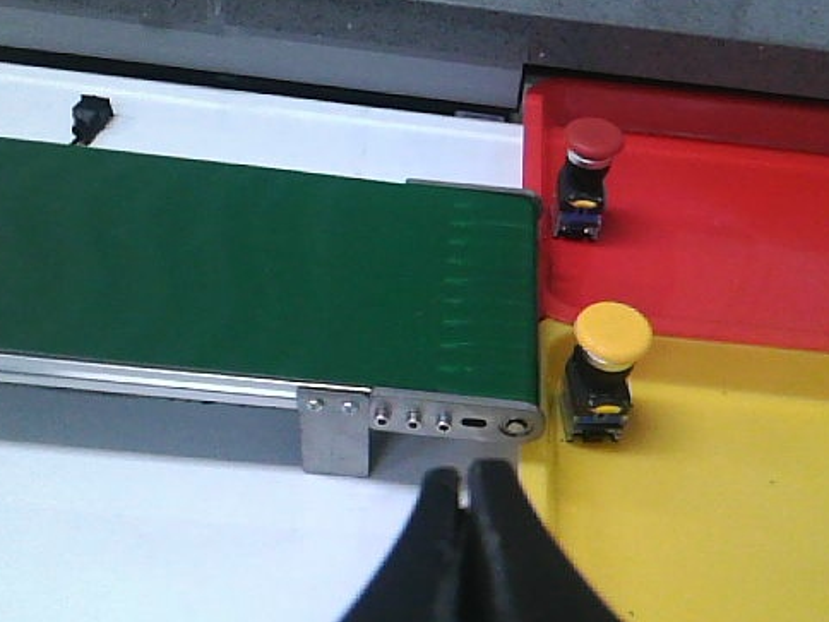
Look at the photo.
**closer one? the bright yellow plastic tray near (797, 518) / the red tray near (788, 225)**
bright yellow plastic tray

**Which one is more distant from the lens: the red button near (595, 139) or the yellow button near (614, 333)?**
red button

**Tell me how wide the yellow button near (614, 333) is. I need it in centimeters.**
3.6

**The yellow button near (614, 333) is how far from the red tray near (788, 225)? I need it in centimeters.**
25.0

